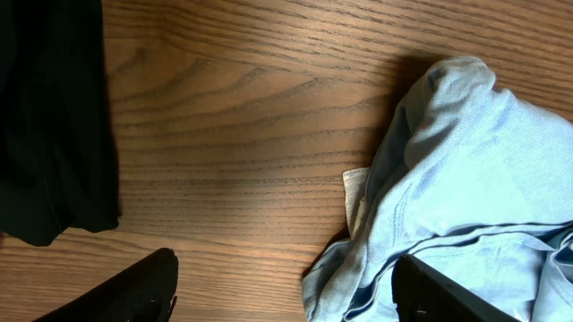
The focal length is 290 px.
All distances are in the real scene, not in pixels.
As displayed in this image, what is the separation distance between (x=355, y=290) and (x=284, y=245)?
0.187 feet

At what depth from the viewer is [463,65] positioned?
130 mm

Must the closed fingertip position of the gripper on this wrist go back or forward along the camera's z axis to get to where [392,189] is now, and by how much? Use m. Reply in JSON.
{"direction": "forward", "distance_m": 0.059}

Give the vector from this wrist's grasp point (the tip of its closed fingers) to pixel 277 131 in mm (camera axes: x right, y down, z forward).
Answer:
(-5, -52, 80)

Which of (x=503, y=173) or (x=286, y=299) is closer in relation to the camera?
(x=503, y=173)

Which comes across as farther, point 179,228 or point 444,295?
point 179,228

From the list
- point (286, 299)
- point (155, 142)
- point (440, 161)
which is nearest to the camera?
point (440, 161)

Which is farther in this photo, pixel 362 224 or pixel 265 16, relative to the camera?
pixel 362 224

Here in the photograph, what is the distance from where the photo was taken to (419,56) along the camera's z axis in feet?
0.54

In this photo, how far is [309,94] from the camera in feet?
0.55

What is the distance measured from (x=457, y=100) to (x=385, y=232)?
8.2 centimetres

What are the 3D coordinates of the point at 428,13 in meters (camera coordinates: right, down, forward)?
(0.076, -0.080, 0.155)

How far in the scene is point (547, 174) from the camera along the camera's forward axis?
0.546 ft

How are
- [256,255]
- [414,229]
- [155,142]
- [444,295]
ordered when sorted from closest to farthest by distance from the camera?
[444,295] < [155,142] < [414,229] < [256,255]

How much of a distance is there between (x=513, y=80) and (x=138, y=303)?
22.0 cm

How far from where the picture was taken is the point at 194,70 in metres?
0.16

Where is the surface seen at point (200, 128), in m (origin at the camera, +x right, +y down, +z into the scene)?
(-0.051, -0.020, 0.170)

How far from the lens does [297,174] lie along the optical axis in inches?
7.43

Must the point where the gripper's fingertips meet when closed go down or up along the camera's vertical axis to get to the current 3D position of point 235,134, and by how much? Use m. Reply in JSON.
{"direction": "up", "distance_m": 0.050}

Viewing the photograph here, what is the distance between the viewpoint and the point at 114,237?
196 millimetres

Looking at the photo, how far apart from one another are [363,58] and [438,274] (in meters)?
0.12

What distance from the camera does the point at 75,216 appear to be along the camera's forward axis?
16.3cm

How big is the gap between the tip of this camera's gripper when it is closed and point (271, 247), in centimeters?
12.0

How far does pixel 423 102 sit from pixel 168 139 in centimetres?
14.1

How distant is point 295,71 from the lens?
161 mm

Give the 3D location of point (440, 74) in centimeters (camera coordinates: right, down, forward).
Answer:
(7.0, -4.0, 13.2)

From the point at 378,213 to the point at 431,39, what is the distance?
0.10 meters
